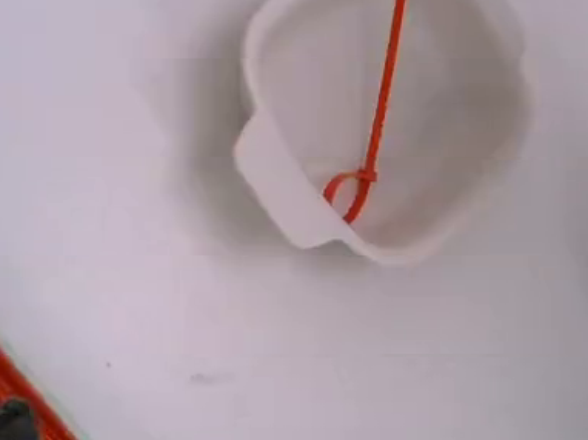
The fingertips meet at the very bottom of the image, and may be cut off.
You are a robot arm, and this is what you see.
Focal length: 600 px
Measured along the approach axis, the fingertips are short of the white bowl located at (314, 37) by 27 cm.
